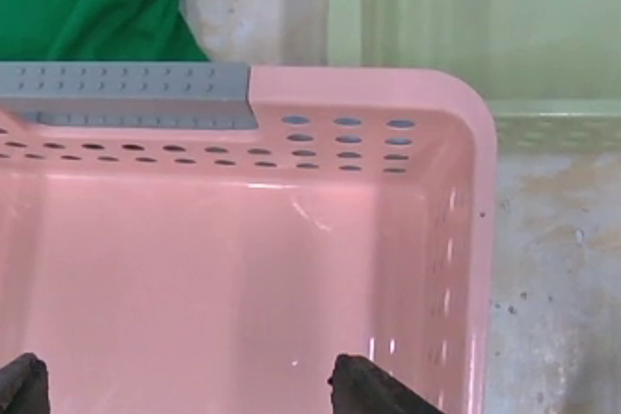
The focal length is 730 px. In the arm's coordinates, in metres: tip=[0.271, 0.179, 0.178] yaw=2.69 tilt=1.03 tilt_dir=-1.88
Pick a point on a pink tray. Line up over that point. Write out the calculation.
Pink tray: at (188, 271)
Going straight down, the gripper lands at: (276, 369)
Error right in the picture ≈ -0.034 m
Error up in the picture ≈ 0.037 m
Picture right, in the arm's axes = (cos(yaw), sin(yaw)) = (cos(2.69), sin(2.69)) = (-0.900, 0.436)
Picture up, in the arm's axes = (-sin(yaw), cos(yaw)) = (-0.436, -0.900)
Move = error right × picture right + error up × picture up = -0.034 × (-0.900, 0.436) + 0.037 × (-0.436, -0.900) = (0.014, -0.048) m
Target = tip + move = (0.271, 0.179) + (0.014, -0.048) = (0.285, 0.131) m
Distance to move = √(0.014² + (-0.048)²) = 0.050 m
Lined up before moving (within 0.02 m)? 0.050 ≥ 0.02, so no
